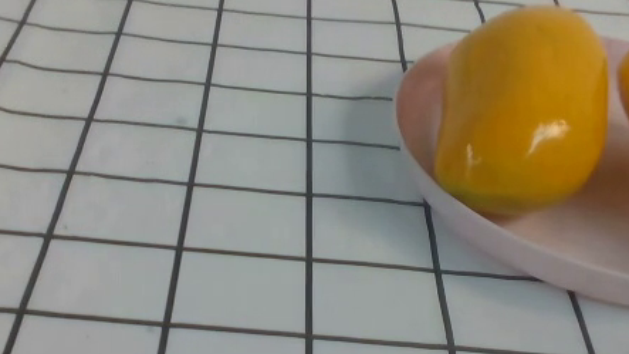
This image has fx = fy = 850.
Question: Find the depth of the pink plate. No need to be exact.
Answer: 338 millimeters

Question: Compared to 100 millimeters, is the mango located at 523,115 wider? Write 1 for yes and 0 for no.
Answer: 0

Question: Work out how far the mango located at 523,115 is from the camera's viewpoint. No need to be exact.
Answer: 306 millimeters

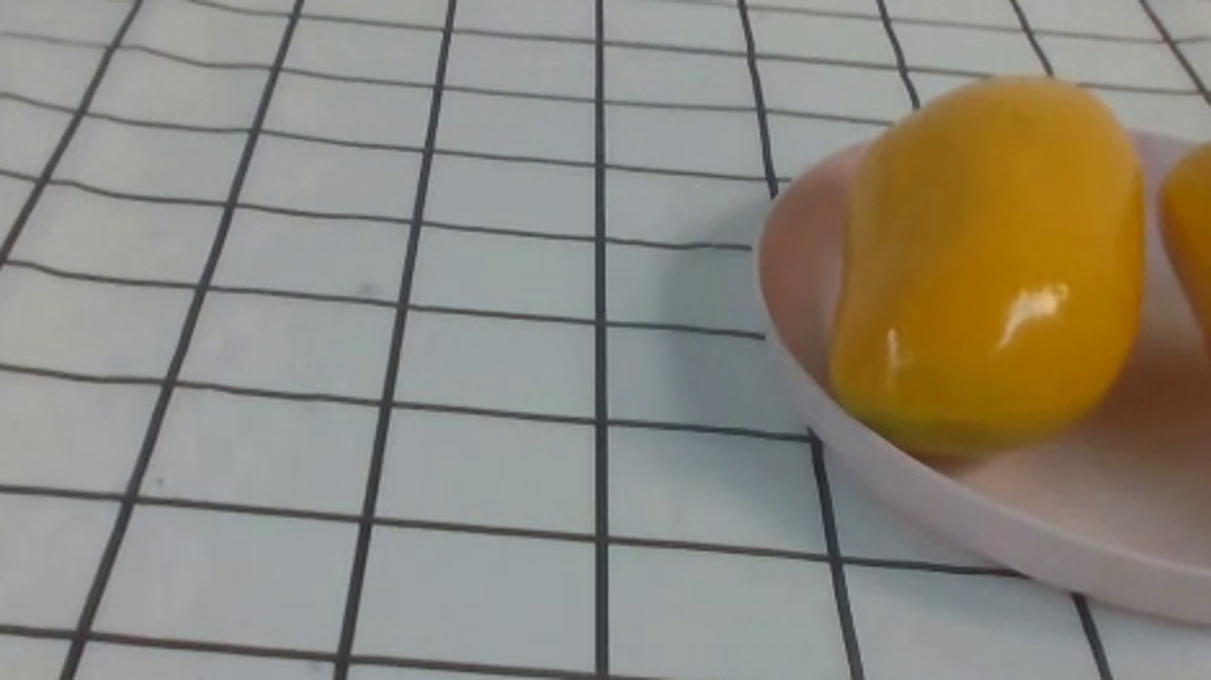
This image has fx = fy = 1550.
Question: Find the depth of the fruit located at 993,264. No need to be exact.
Answer: 306 millimeters

Question: Compared to 30 millimeters, is the fruit located at 993,264 wider? Write 1 for yes and 0 for no.
Answer: 1

Question: Work out how far the pink plate is from the camera's viewpoint. No need to be exact.
Answer: 337 millimeters

